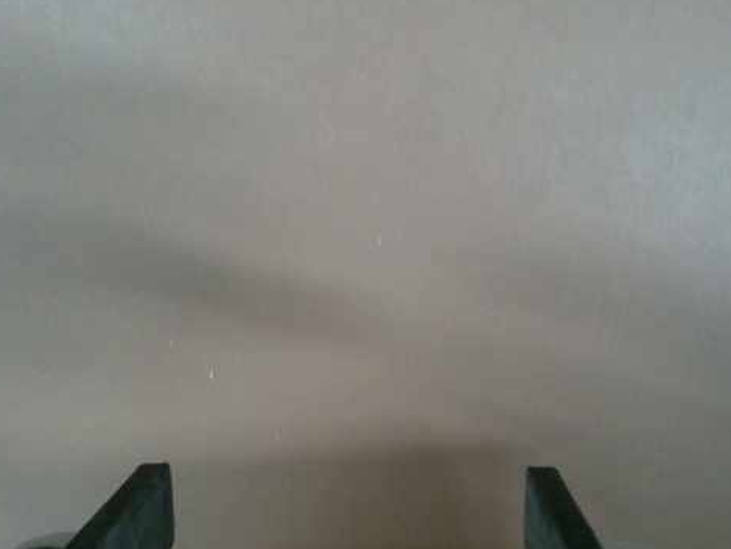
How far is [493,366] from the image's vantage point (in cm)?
30.4

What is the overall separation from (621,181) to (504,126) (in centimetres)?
6.2

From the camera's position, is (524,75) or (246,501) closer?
(524,75)

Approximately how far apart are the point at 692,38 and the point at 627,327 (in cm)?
13.8

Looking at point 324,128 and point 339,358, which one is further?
point 339,358

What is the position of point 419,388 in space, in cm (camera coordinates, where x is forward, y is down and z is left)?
(30.8, 5.8, -2.8)

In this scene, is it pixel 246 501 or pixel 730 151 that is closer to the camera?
pixel 730 151

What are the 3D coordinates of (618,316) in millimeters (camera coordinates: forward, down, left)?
(297, 21, -126)

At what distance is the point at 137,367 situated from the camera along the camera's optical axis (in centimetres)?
30.8

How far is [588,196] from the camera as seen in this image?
0.927 feet

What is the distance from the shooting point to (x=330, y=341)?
0.303 m

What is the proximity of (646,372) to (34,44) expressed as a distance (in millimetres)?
331

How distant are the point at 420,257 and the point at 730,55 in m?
0.168

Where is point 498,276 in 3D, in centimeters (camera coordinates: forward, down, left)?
(29.3, 0.1, -6.5)

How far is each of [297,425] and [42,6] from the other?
0.228 m

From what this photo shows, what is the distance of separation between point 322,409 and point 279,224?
98mm

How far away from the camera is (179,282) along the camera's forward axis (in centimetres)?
29.7

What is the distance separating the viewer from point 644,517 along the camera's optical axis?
32.5 centimetres

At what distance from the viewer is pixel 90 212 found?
290 millimetres

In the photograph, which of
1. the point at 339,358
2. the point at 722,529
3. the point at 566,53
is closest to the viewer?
the point at 566,53

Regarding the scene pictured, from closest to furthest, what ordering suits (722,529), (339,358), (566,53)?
1. (566,53)
2. (339,358)
3. (722,529)

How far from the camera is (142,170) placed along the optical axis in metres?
0.284

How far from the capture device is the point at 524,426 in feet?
1.026
